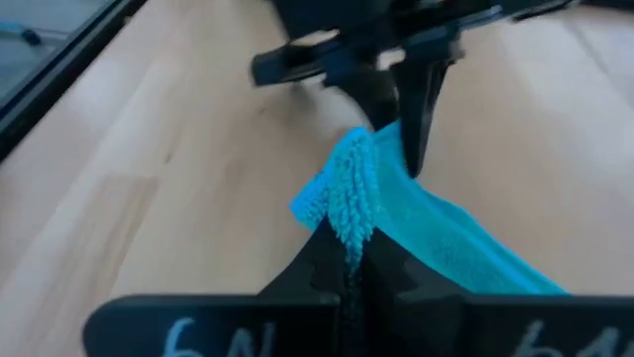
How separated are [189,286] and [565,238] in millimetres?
223

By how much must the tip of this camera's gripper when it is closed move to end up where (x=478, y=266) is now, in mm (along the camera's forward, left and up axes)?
(62, -75, -28)

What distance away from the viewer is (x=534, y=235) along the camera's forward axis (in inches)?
7.79

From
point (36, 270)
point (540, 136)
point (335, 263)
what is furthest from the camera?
point (540, 136)

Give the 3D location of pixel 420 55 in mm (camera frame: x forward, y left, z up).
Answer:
(167, -53, 65)

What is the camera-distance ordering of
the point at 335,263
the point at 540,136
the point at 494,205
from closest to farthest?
the point at 335,263 → the point at 494,205 → the point at 540,136

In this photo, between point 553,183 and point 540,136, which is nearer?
point 553,183

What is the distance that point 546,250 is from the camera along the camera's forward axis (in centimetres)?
19.2

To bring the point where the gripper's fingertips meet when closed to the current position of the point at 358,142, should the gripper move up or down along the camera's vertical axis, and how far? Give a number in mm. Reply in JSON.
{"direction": "up", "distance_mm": 30}

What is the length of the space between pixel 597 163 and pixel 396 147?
17.0 cm

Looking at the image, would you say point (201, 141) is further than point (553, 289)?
Yes

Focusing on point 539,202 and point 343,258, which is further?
point 539,202

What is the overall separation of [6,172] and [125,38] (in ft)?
0.50

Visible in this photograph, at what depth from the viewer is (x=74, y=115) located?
0.718 feet

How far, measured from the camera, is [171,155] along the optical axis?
20.6cm

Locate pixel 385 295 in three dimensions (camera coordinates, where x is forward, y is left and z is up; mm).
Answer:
(63, -13, -23)

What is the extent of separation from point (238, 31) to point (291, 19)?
0.599 feet

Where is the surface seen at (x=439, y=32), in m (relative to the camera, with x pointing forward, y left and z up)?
(0.165, -0.062, 0.076)

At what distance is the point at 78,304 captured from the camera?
147 millimetres

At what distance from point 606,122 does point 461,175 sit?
6.65 inches

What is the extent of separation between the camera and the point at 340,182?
98mm

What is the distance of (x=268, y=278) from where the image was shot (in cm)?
16.5

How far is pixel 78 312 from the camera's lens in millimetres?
145

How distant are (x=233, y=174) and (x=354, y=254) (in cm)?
13.7

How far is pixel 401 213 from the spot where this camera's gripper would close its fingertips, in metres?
0.09

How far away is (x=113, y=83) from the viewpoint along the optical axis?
0.796ft

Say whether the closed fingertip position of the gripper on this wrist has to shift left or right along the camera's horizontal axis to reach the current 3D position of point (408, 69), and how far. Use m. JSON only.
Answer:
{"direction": "right", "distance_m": 0.038}
